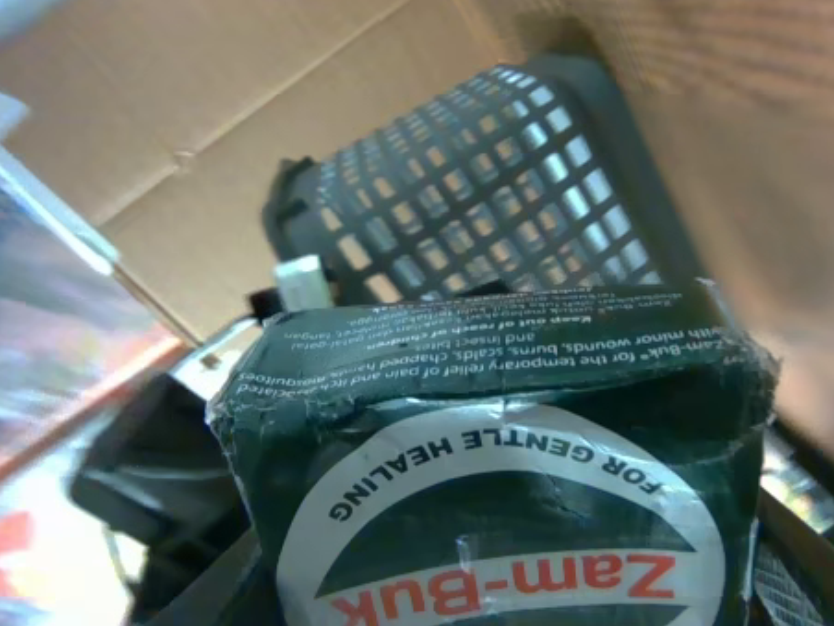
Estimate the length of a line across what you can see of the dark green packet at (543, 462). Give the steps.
True size ≈ 5.7 cm
Edge pixels: (231, 462), (761, 462)
Apparent size = 761 − 231 = 530 px
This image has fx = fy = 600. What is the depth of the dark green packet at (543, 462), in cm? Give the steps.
Depth = focal length × true size ÷ apparent size = 600 × 5.7 ÷ 530 = 6.5 cm
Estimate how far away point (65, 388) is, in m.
0.869
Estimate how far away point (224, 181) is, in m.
0.819
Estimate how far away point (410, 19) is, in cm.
79.7
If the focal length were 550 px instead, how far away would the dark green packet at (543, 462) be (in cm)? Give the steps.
Depth = focal length × true size ÷ apparent size = 550 × 5.7 ÷ 530 = 5.9 cm
